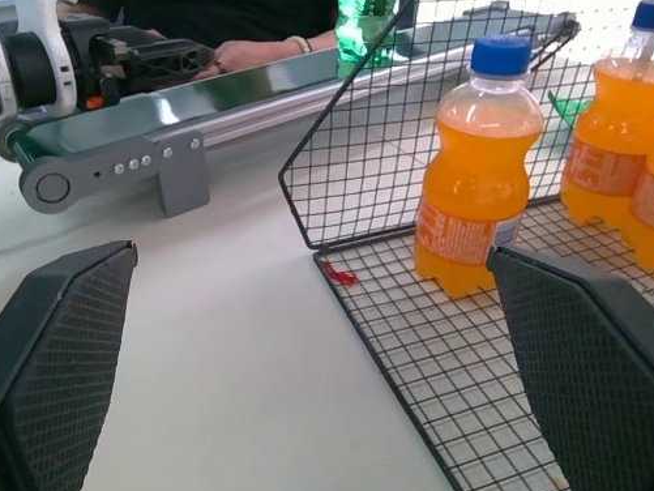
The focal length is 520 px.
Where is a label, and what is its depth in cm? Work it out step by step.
Position in the image: (597, 170)
Edges: (598, 192), (609, 151)
Apparent size = √((609 - 598)² + (192 - 151)²) = 42 px
Physical size ≈ 3.0 cm
Distance from the camera = focal length · physical size / apparent size = 520 · 3.0 / 42 = 37.1 cm
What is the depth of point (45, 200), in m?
0.361
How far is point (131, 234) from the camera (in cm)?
41.1
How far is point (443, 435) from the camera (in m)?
0.254
